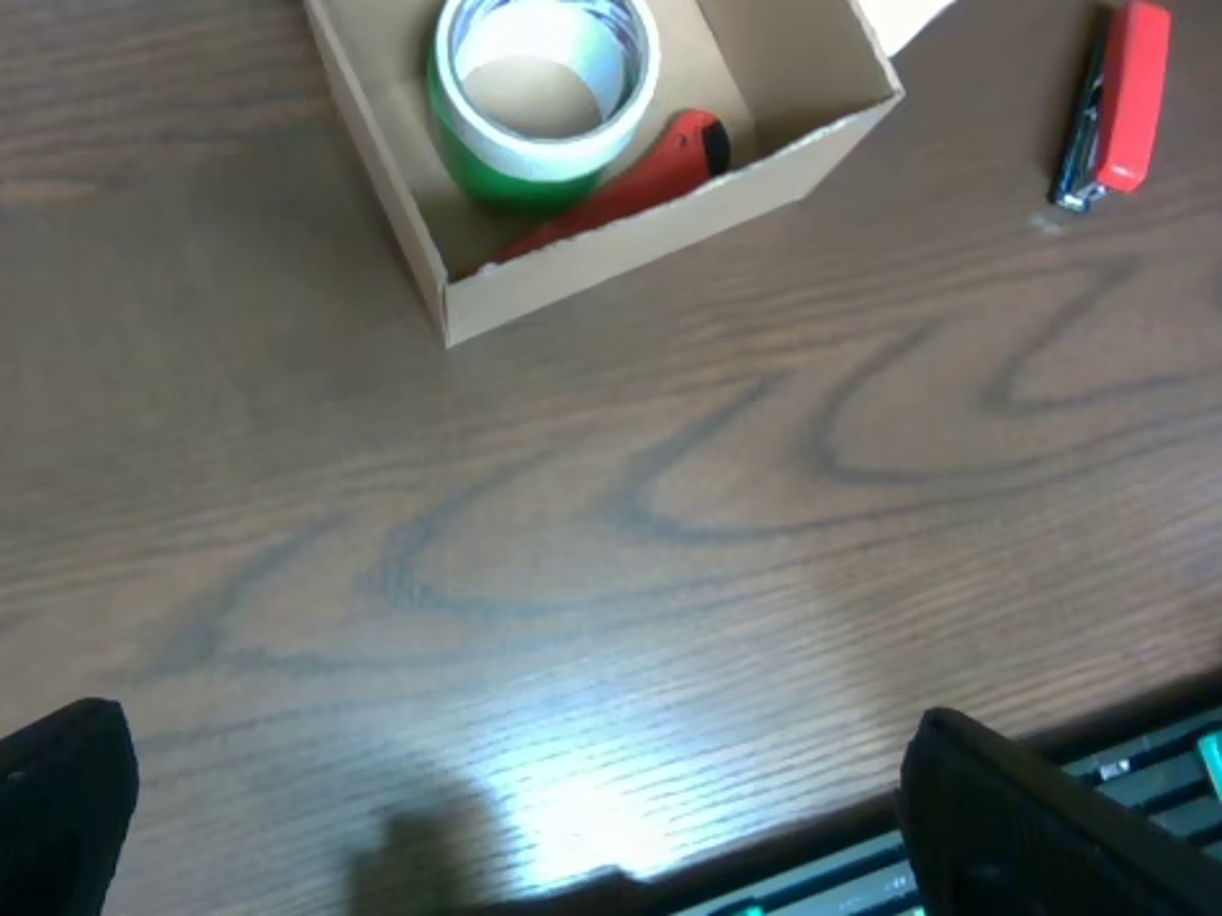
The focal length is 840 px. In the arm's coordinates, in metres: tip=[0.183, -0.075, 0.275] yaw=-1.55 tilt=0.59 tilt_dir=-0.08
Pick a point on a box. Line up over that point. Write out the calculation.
Box: pixel (773, 57)
Where the gripper would land: (466, 612)
Error right in the image ≈ 0.134 m
Error up in the image ≈ 0.251 m
Image right, in the arm's axes = (cos(yaw), sin(yaw)) = (cos(-1.55), sin(-1.55)) = (0.021, -1.000)
Image up, in the arm's axes = (-sin(yaw), cos(yaw)) = (1.000, 0.021)
Move = error right × image right + error up × image up = 0.134 × (0.021, -1.000) + 0.251 × (1.000, 0.021) = (0.254, -0.129) m
Goal = tip + move = (0.183, -0.075) + (0.254, -0.129) = (0.437, -0.204) m
Length of the move = √(0.254² + (-0.129)²) = 0.285 m
Lined up before the move (within 0.02 m)? 0.285 ≥ 0.02, so no
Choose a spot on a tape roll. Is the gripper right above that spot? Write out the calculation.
Tape roll: pixel (585, 29)
Where the gripper would land: (466, 612)
Error right in the image ≈ 0.046 m
Error up in the image ≈ 0.253 m
Image right, in the arm's axes = (cos(yaw), sin(yaw)) = (cos(-1.55), sin(-1.55)) = (0.021, -1.000)
Image up, in the arm's axes = (-sin(yaw), cos(yaw)) = (1.000, 0.021)
Move = error right × image right + error up × image up = 0.046 × (0.021, -1.000) + 0.253 × (1.000, 0.021) = (0.254, -0.041) m
Goal = tip + move = (0.183, -0.075) + (0.254, -0.041) = (0.437, -0.116) m
Length of the move = √(0.254² + (-0.041)²) = 0.257 m
Lined up (within 0.02 m)? 0.257 ≥ 0.02, so no
